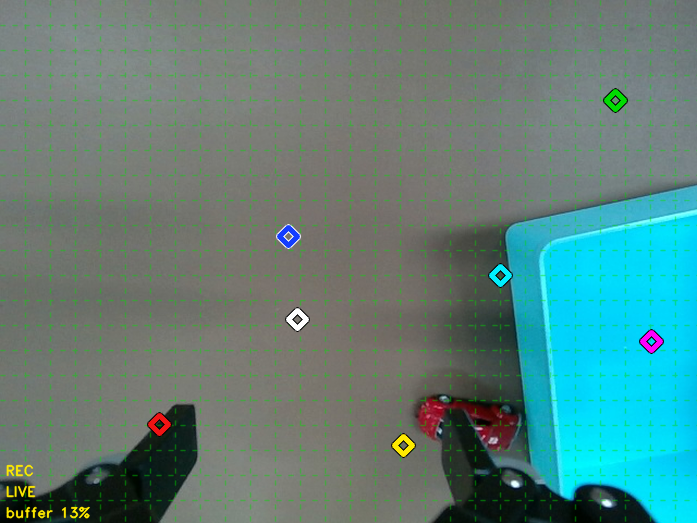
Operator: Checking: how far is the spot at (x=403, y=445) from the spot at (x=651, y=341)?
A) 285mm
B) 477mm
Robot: A) 285mm
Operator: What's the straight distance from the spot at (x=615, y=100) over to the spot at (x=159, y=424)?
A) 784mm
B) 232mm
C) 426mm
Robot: C) 426mm
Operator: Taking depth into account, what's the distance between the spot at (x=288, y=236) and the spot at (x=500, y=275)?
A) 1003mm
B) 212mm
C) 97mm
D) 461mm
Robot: B) 212mm
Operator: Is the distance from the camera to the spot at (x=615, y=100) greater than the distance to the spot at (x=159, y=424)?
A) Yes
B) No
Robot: A) Yes
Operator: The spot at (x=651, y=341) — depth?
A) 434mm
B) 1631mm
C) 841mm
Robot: A) 434mm
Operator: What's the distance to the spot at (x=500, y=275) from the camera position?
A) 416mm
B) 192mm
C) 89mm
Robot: A) 416mm
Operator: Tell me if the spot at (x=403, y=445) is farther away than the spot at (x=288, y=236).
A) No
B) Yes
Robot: B) Yes
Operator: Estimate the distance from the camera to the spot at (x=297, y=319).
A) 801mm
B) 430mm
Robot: B) 430mm
